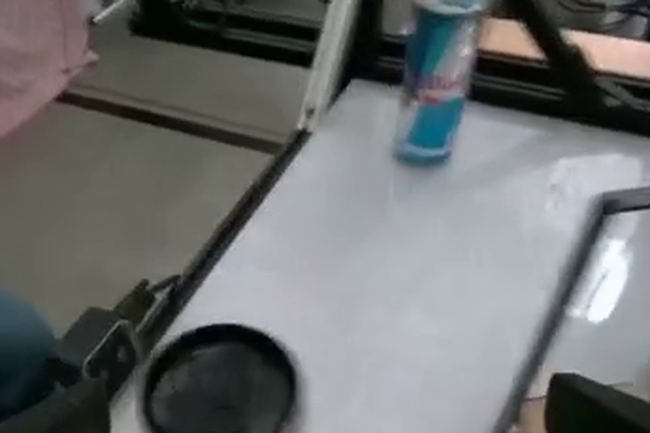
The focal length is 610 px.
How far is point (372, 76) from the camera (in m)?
0.628
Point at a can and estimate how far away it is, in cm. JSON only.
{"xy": [449, 2], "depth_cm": 43.6}
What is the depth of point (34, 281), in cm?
150.1
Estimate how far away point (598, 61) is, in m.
0.593
